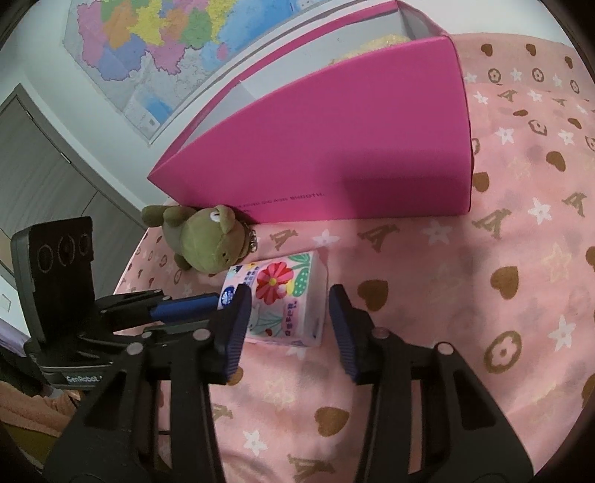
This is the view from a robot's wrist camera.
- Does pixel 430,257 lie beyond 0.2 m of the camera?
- no
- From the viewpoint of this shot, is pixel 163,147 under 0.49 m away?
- no
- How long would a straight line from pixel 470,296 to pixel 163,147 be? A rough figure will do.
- ~0.83 m
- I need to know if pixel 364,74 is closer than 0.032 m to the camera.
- no
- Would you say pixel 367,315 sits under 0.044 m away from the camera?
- no
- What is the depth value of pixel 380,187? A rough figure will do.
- That's 0.12 m.
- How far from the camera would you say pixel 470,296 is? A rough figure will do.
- The depth is 0.09 m.
